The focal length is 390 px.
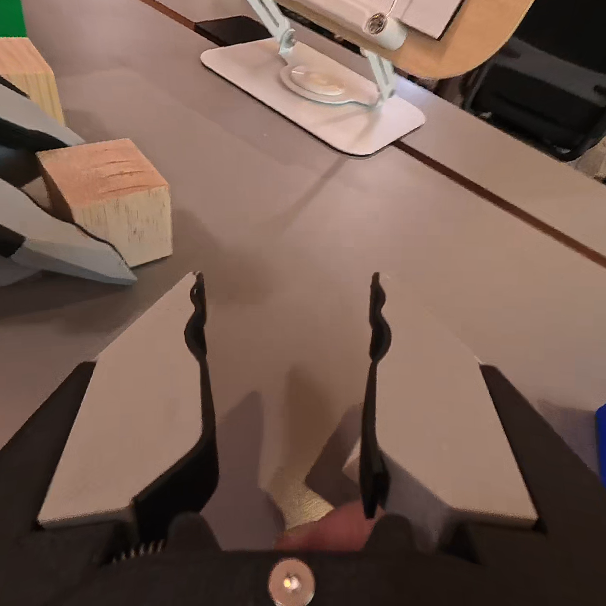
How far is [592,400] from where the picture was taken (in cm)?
26.0

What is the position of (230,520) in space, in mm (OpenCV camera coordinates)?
(-32, 93, 165)

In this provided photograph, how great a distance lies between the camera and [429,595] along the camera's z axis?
0.048 metres

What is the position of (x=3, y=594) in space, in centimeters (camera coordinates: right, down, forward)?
(-4.0, 3.9, 4.9)

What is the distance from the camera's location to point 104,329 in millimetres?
206

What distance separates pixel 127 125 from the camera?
0.326m

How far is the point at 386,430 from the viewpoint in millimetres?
75

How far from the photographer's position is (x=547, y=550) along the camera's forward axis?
0.189 feet

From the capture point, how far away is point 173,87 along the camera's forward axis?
15.11 inches

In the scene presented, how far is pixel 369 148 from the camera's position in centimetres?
39.3

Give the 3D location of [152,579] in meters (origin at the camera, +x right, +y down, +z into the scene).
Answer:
(-0.019, 0.035, 0.048)

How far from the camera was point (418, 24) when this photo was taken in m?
0.271
